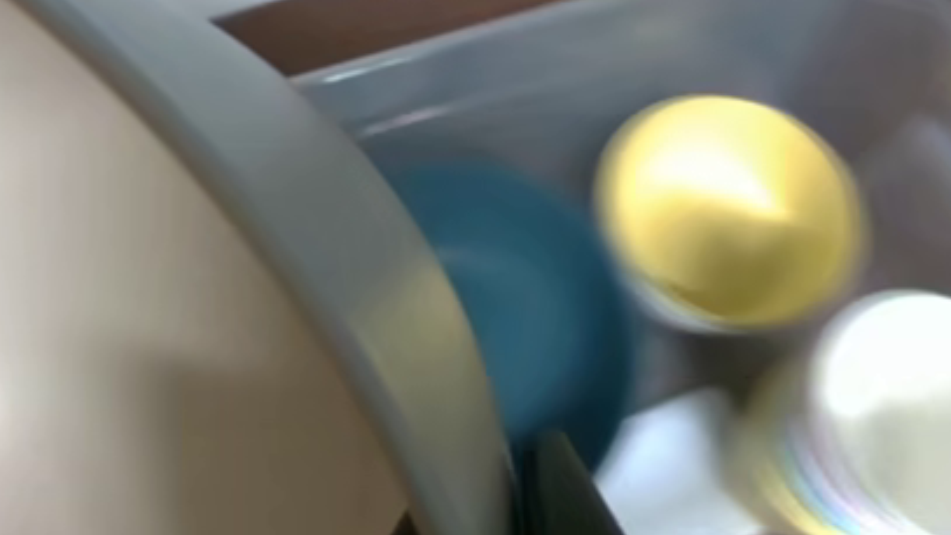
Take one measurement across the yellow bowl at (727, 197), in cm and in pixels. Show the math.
True size ≈ 12.7 cm
Opposite edges: (617, 135), (845, 287)
Size in pixels = √((845 - 617)² + (287 - 135)²) = 274 px
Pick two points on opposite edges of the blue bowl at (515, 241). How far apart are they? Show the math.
True size ≈ 13.3 cm
Opposite edges: (473, 161), (607, 452)
Size in pixels = √((607 - 473)² + (452 - 161)²) = 320 px
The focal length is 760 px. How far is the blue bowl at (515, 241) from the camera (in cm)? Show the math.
Depth = focal length · true size / size in pixels = 760 · 13.3 / 320 = 31.6 cm
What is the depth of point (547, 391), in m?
0.332
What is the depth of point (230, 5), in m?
0.483
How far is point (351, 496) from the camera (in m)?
0.119
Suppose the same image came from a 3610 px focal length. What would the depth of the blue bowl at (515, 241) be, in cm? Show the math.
Depth = focal length · true size / size in pixels = 3610 · 13.3 / 320 = 150.0 cm
